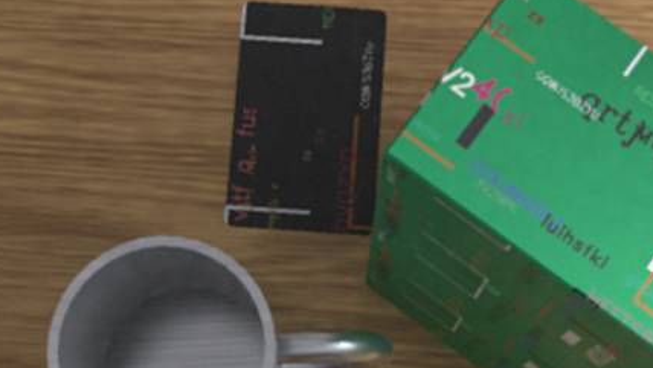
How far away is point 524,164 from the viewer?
33.4cm

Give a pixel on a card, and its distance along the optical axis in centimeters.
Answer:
(307,118), 54.3 centimeters

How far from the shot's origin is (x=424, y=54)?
549 mm

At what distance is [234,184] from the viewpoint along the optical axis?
538 mm

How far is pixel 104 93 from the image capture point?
54.6cm

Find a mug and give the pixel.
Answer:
[183,355]

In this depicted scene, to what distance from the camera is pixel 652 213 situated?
33.1cm

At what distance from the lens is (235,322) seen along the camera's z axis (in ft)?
1.719
